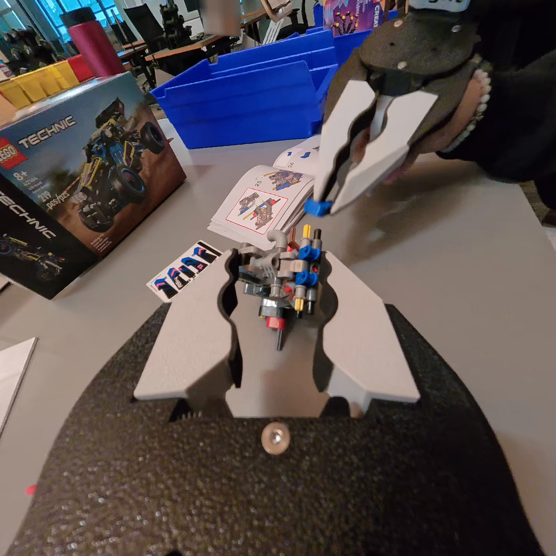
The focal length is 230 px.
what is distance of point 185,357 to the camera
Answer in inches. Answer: About 2.8 in from the camera.
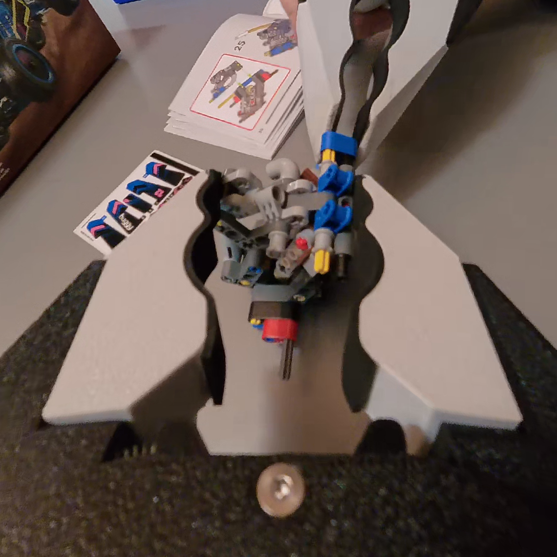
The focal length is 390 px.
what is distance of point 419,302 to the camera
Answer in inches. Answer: About 3.3 in from the camera.
